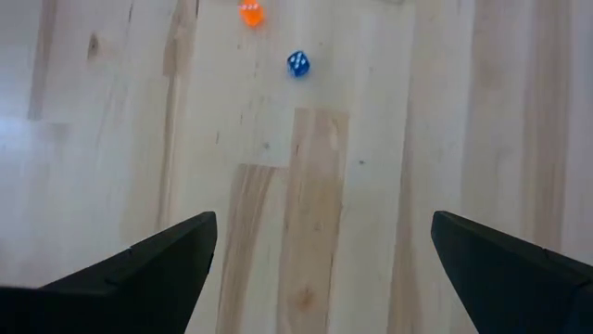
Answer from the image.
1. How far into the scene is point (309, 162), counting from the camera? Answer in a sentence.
Seen from the camera, point (309, 162) lies at a depth of 0.233 m.
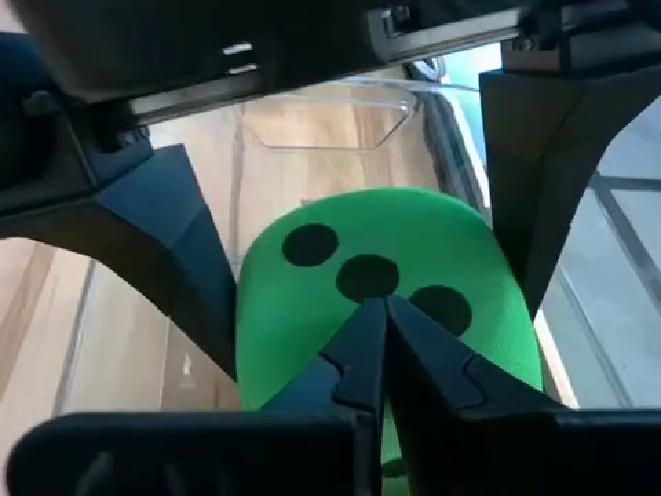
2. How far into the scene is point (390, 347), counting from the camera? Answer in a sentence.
Seen from the camera, point (390, 347) lies at a depth of 0.090 m.
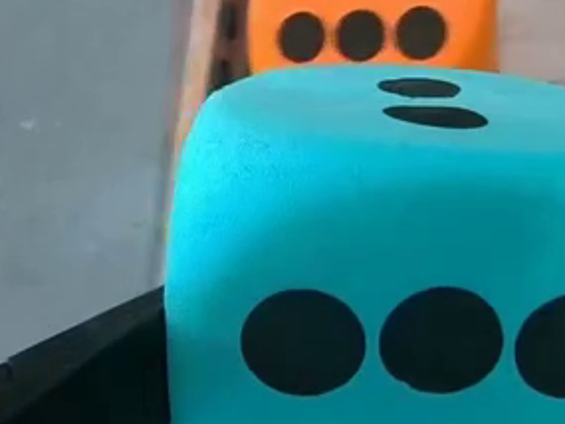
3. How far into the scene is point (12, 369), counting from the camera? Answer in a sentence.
Seen from the camera, point (12, 369) lies at a depth of 0.078 m.
